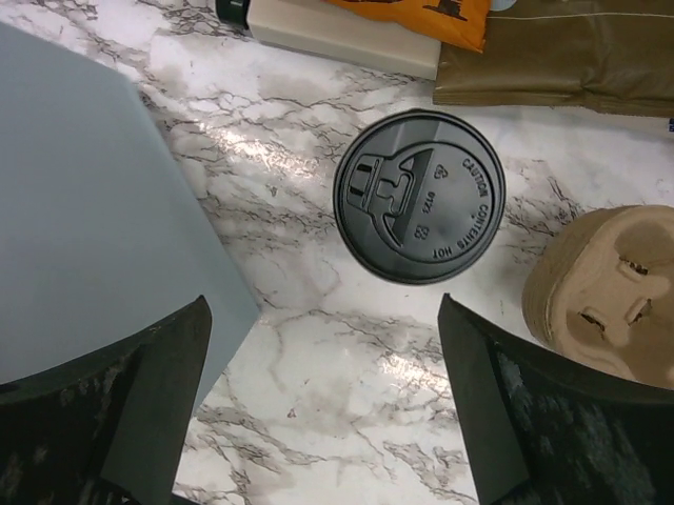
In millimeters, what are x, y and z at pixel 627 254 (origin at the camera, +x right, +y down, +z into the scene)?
(185, 0, 263)

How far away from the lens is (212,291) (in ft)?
0.989

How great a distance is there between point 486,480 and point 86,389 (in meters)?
0.093

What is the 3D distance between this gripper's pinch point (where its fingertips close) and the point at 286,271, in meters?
0.188

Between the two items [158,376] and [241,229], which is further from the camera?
[241,229]

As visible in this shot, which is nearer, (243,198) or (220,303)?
(220,303)

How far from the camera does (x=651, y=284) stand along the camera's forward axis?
27.5cm

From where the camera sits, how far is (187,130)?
1.074ft

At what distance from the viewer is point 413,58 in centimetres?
28.6

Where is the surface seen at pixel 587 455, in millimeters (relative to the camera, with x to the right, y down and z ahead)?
(37, 30, 61)

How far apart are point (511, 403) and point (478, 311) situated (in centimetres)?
25.2

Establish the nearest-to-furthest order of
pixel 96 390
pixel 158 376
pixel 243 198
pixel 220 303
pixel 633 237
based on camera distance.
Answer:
pixel 96 390 < pixel 158 376 < pixel 633 237 < pixel 220 303 < pixel 243 198

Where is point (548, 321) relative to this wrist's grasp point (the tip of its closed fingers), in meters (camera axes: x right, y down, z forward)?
(0.131, 0.020, 0.097)

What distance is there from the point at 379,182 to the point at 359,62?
0.147 meters

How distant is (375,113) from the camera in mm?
318

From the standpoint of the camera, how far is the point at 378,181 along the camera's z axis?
0.669 feet

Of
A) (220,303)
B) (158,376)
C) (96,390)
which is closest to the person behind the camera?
(96,390)

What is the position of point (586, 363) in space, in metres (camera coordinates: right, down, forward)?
(0.146, 0.065, 0.243)

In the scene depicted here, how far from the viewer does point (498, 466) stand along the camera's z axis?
94 mm

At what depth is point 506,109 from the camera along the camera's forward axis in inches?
12.32

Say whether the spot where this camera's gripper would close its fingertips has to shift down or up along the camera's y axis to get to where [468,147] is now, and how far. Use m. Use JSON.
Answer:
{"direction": "up", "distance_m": 0.071}

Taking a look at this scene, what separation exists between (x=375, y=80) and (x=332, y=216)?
109mm

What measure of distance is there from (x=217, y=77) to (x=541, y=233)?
0.922 feet

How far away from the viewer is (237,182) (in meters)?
0.329

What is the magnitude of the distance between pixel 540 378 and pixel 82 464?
0.086 metres

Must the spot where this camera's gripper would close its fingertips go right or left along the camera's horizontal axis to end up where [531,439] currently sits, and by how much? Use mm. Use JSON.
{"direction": "right", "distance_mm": 43}
